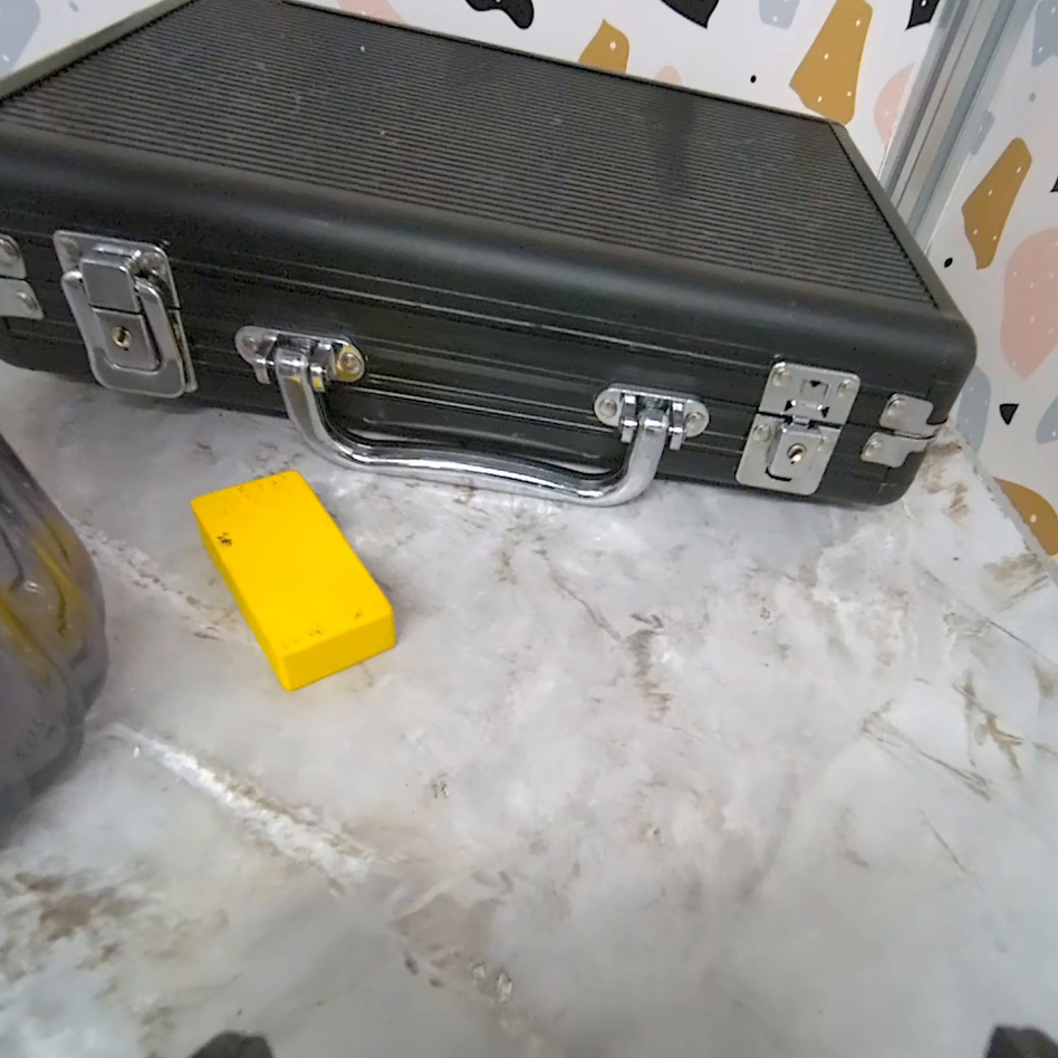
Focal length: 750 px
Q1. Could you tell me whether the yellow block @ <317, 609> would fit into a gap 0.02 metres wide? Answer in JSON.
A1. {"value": false}

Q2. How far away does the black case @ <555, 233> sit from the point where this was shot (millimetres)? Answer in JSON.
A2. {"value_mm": 212}

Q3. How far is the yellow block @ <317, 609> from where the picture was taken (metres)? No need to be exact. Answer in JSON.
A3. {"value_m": 0.19}

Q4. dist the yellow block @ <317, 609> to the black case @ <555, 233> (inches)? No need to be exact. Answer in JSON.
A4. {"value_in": 5}

